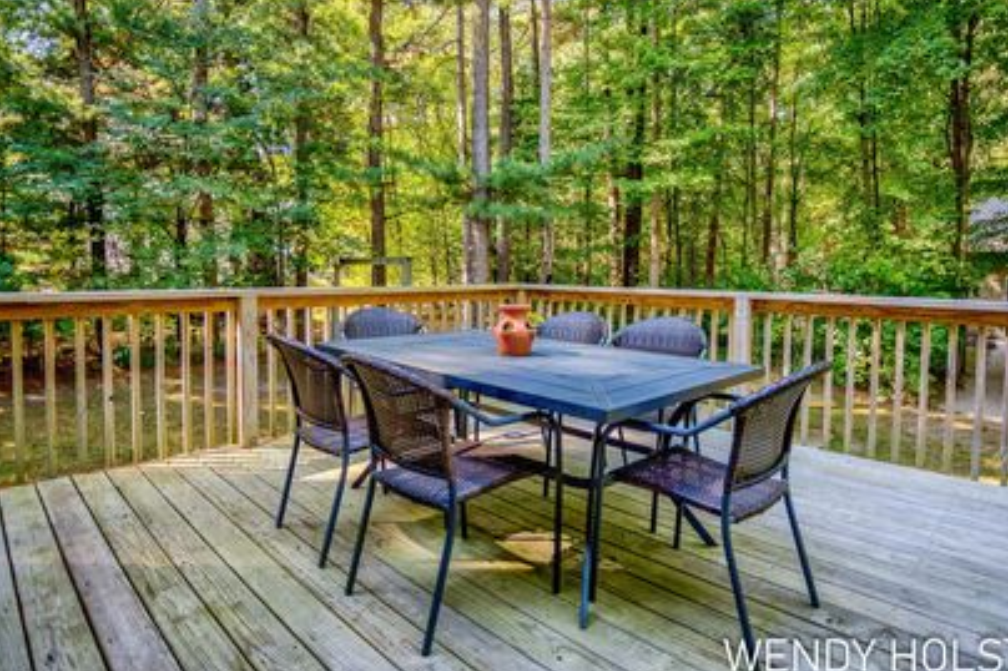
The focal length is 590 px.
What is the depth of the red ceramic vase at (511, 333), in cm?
276.6
